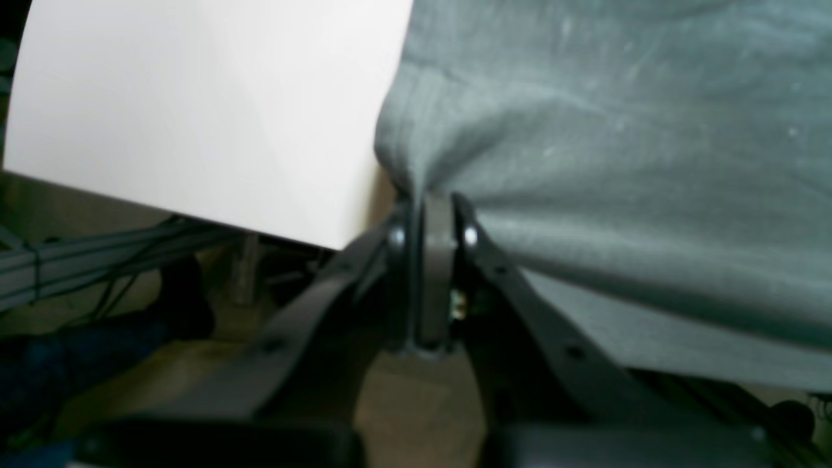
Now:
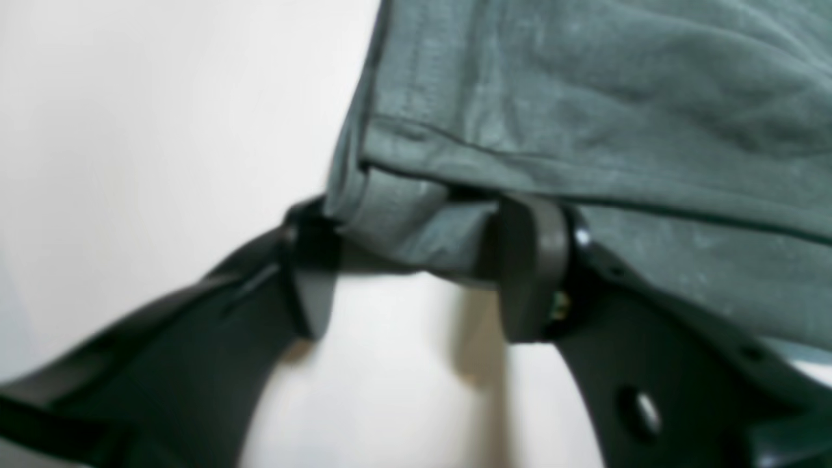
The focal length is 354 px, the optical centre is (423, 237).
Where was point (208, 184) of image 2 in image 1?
out of view
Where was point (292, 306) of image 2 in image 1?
on the gripper
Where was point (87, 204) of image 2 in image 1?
out of view
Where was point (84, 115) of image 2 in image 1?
out of view
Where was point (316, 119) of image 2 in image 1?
out of view
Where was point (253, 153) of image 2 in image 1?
out of view
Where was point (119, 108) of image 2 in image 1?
out of view
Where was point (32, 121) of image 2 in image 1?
out of view
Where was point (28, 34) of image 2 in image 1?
out of view
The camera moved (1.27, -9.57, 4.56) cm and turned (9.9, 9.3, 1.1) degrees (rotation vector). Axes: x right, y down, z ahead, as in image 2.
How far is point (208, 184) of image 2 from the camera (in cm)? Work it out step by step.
Same point in image 1: out of view, so can't triangulate
Estimated depth ≈ 11.5 cm
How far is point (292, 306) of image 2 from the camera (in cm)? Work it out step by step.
Same point in image 1: it moves with the camera, so can't triangulate
Estimated depth ≈ 8.7 cm
